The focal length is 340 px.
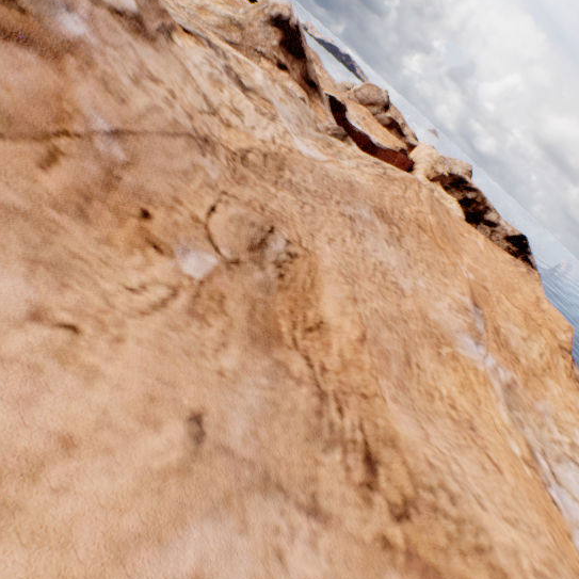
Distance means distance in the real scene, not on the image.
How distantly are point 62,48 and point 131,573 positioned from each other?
530cm

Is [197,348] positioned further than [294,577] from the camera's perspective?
Yes

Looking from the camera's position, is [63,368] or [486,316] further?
[486,316]

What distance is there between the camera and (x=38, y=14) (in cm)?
375

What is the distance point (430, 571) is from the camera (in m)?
3.69

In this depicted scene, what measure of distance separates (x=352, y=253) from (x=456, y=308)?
298cm

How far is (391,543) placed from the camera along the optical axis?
3767 millimetres

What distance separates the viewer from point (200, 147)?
18.8 feet

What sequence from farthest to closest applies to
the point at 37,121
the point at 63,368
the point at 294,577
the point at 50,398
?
the point at 37,121 > the point at 294,577 > the point at 63,368 > the point at 50,398

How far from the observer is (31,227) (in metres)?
2.83

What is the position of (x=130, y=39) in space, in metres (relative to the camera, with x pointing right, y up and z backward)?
(-2.54, 3.98, -5.17)

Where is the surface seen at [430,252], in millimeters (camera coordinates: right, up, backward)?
(3641, 991, -9060)

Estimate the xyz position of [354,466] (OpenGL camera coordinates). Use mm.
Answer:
(772, -2124, -4244)

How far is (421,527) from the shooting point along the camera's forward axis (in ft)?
13.0

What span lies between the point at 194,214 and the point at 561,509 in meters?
7.72

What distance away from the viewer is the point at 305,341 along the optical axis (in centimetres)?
528

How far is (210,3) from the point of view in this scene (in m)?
16.8

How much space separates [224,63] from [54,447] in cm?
958

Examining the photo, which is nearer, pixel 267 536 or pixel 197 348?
pixel 267 536

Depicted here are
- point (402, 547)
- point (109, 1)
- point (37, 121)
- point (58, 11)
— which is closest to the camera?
point (37, 121)

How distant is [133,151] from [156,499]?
414 centimetres

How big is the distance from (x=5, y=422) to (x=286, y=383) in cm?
305

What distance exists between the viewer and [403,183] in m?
10.5
